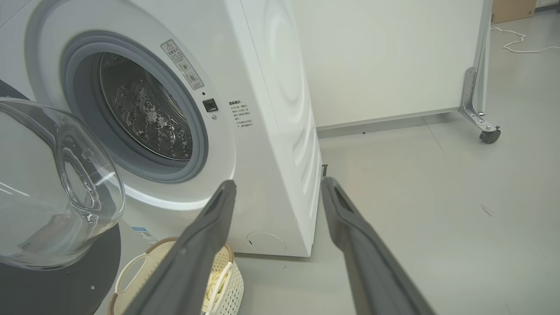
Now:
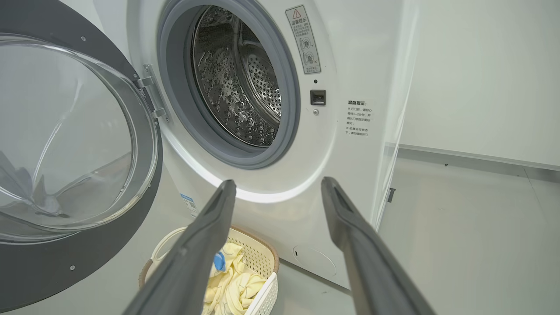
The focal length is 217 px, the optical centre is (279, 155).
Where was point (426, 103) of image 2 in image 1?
[332, 87]
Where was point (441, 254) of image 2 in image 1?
[370, 204]
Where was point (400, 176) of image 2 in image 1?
[330, 153]
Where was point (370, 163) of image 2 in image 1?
[264, 145]
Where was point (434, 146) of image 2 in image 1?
[350, 120]
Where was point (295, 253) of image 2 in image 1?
[250, 242]
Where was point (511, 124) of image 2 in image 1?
[399, 87]
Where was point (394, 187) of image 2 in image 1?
[326, 163]
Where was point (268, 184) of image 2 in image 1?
[204, 189]
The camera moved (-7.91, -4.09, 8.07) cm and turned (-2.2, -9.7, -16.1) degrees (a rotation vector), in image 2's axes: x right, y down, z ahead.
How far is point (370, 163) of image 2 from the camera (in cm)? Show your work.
Same point in image 1: (264, 145)
Lens distortion: small
Without the rotation = (264, 145) rotated by (2.2, 9.7, 16.1) degrees = (305, 138)
Parallax in x = 305 − 370 = -65 px
Pixels from centre = 305 − 279 = 26 px
Depth = (focal length × move right − pixels from centre × move ahead) / parallax = (217 × (-7.91) − 26 × 8.07) / (-65) = (-1716.47 − 209.82) / (-65) = -1926.29 / (-65) = 29.6 cm
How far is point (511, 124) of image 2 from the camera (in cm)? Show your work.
Same point in image 1: (399, 87)
Lens distortion: too large to triangulate
Depth by eye ≈ 67.5 cm
